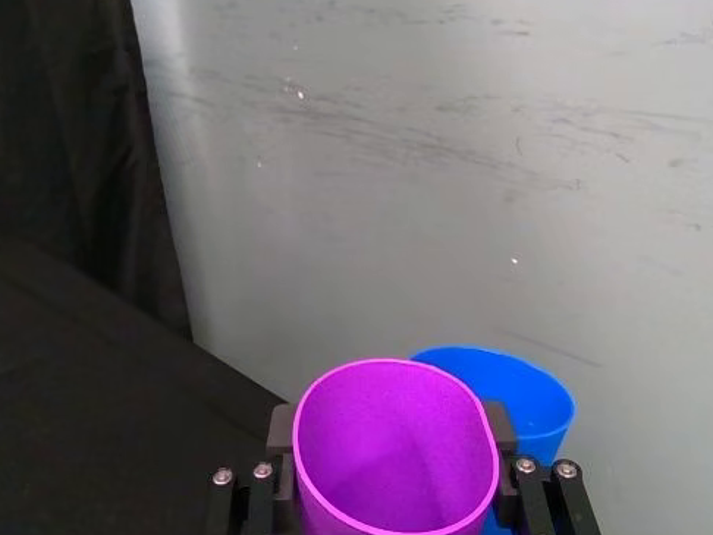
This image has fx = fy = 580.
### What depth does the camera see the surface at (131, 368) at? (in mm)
about 512 millimetres

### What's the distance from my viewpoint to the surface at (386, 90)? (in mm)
about 659 millimetres

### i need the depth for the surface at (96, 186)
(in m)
about 0.817 metres

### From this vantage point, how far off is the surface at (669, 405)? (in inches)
about 22.9 inches

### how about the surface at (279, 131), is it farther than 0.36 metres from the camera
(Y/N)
Y

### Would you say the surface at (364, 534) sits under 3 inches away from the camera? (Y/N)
N

